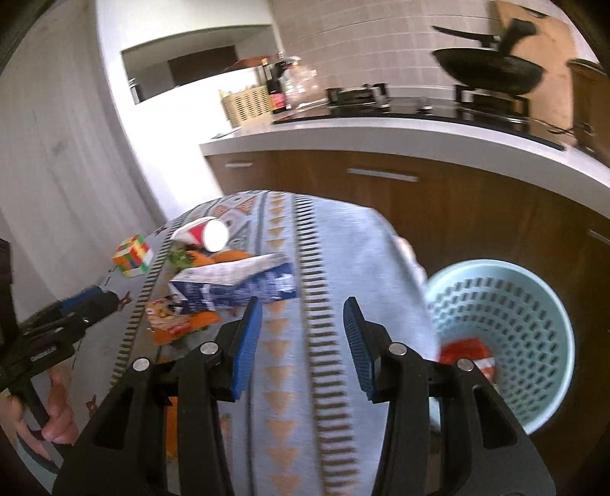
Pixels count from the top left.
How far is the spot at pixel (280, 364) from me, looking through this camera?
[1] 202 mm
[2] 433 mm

1

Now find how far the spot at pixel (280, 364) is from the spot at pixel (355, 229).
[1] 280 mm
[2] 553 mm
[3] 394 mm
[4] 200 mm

4

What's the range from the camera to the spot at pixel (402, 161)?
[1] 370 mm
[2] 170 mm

1

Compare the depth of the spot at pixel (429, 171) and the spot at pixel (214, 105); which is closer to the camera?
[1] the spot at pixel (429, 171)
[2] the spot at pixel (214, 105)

1

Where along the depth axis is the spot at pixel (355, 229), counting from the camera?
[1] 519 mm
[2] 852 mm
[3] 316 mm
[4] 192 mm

3

